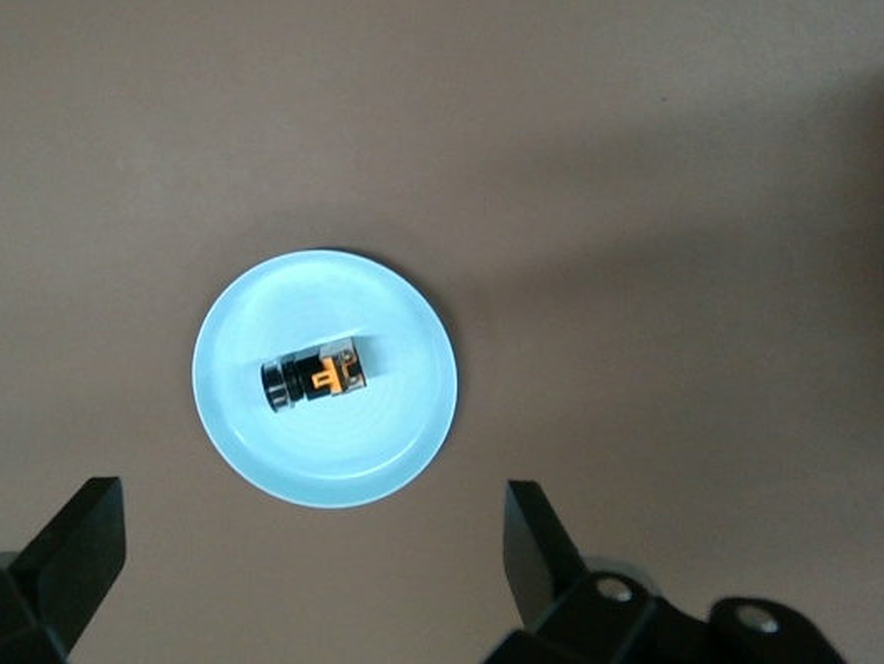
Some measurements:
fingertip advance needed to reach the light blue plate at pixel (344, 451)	12 in
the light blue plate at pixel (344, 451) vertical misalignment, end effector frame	4 in down
